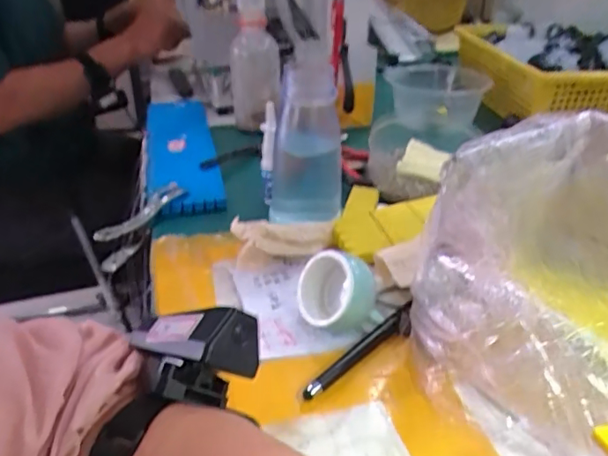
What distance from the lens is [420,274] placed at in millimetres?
357

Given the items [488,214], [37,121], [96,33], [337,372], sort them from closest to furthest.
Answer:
[488,214] → [337,372] → [37,121] → [96,33]

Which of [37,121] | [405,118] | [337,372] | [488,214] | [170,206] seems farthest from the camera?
[37,121]

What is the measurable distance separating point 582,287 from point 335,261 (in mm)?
168

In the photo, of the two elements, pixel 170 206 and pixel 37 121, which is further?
pixel 37 121

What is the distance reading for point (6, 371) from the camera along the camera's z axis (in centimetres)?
25.1

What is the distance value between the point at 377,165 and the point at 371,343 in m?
0.359

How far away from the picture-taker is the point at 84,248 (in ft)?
3.674

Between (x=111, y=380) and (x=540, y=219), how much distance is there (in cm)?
30.6

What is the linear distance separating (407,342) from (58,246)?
3.189ft

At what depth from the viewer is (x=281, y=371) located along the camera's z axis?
15.05 inches

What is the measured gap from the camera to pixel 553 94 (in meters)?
0.791

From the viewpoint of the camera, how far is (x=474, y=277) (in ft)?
1.061

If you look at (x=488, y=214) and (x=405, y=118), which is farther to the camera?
(x=405, y=118)

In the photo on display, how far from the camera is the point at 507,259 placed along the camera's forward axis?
320 millimetres

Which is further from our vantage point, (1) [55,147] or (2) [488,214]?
(1) [55,147]

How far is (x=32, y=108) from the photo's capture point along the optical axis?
124.4 centimetres

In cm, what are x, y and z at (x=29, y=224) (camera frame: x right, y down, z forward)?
(-60.0, -0.9, 118.7)

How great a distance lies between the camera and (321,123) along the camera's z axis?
1.866ft

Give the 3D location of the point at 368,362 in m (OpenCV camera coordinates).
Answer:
(0.044, 0.092, 0.373)

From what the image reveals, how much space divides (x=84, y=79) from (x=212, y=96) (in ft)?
0.986

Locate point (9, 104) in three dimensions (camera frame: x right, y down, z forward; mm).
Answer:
(-661, -278, 1217)

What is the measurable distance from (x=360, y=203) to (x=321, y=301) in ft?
0.599
